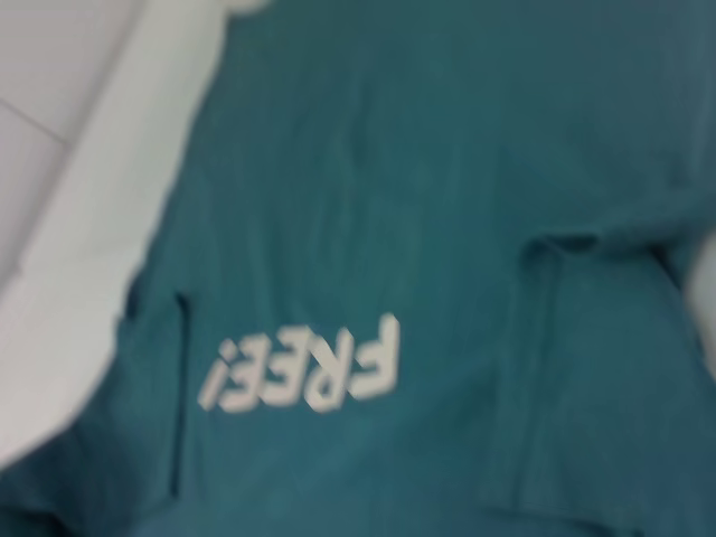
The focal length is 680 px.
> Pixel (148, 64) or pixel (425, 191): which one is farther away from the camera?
pixel (148, 64)
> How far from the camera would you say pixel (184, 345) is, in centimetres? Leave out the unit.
53.9
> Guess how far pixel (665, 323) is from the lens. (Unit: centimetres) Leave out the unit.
29.4
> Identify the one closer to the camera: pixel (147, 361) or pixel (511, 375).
pixel (511, 375)
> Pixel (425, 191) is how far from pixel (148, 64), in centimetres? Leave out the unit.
69.3
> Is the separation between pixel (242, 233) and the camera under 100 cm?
yes
